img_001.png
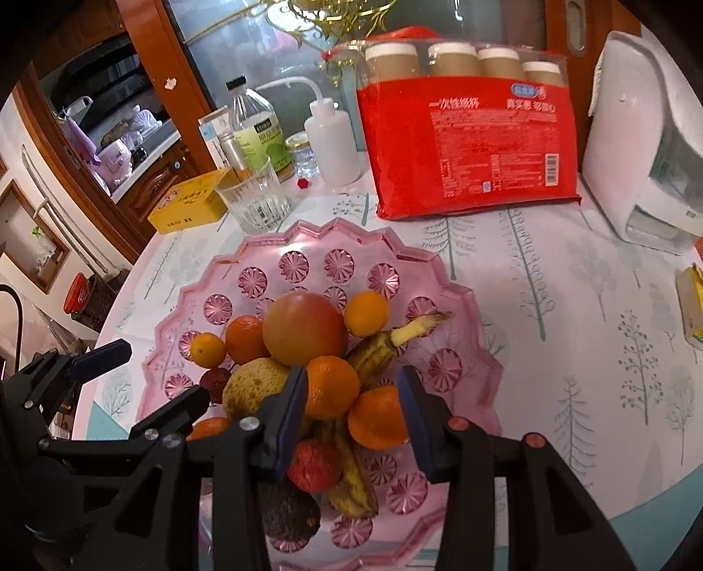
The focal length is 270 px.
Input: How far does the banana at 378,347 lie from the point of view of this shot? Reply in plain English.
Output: Somewhere near 18.7 centimetres.
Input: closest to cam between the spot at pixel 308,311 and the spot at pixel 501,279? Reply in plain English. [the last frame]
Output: The nearer one is the spot at pixel 308,311.
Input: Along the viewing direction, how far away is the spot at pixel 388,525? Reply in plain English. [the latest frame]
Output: The depth is 11.1 centimetres.
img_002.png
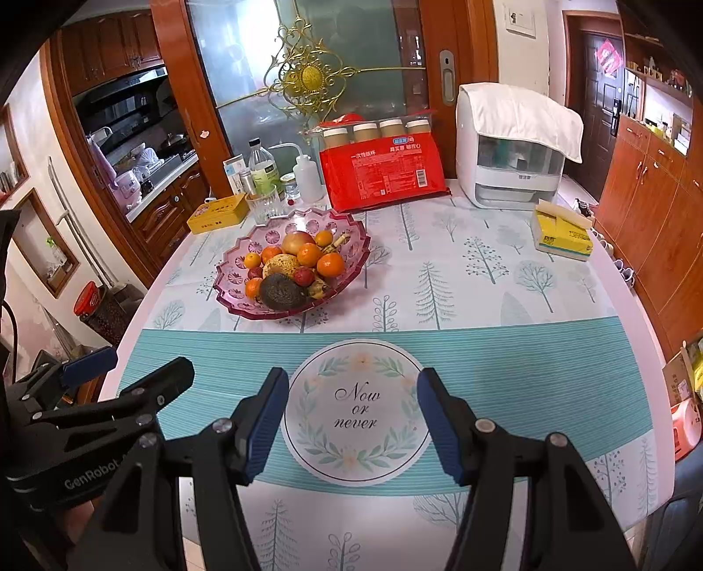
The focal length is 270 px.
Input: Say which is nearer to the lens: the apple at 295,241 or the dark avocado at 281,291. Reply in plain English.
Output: The dark avocado is the nearer one.
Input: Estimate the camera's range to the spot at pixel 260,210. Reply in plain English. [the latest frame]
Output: 60.1 centimetres from the camera.
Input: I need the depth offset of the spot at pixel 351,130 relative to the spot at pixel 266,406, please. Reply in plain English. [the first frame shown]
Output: The spot at pixel 351,130 sits 22.5 centimetres further back.
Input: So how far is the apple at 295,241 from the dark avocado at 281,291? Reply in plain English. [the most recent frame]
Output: approx 12.4 centimetres
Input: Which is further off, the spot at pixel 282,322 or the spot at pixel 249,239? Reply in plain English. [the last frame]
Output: I think the spot at pixel 249,239.
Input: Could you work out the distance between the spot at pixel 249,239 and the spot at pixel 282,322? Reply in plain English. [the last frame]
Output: Around 19.8 centimetres, point to point.
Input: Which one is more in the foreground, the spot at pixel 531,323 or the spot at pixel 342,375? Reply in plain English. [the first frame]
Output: The nearer one is the spot at pixel 342,375.
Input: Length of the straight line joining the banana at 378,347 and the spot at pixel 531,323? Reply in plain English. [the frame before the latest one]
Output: My estimate is 15.1 centimetres.
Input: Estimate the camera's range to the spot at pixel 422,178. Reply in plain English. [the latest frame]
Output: Maybe 56.6 centimetres.
